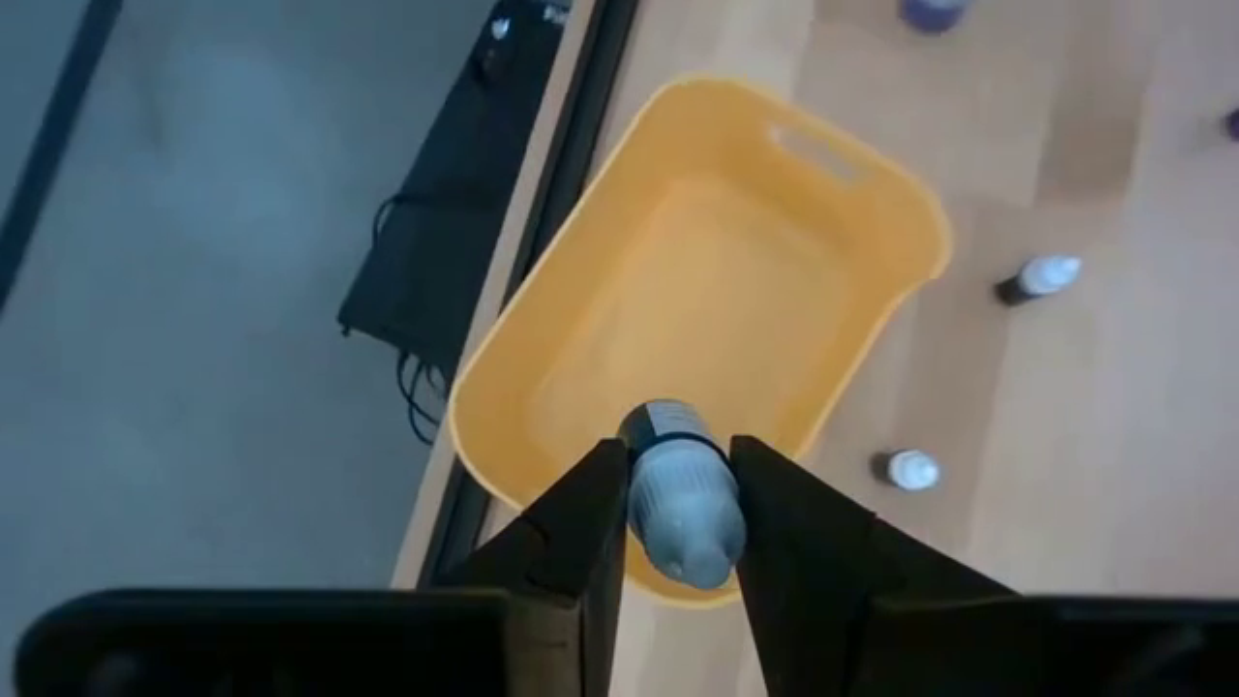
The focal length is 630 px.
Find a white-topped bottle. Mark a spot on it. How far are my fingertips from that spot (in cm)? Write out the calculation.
Where the fingertips would meet: pixel (682, 465), depth ≈ 11.0 cm
White-topped bottle: pixel (1048, 273), depth ≈ 29.9 cm
Ahead = object depth - fingertip depth = 29.9 - 11.0 = 18.9 cm
Right of the fingertips ≈ 19.4 cm
Down from the fingertips ≈ -5.8 cm
Distance = √(ahead² + right² + down²) = √(18.9² + 19.4² + (-5.8)²) = 27.7 cm
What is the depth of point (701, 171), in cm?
31.6
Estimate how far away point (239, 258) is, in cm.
120.2
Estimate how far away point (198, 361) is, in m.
1.175
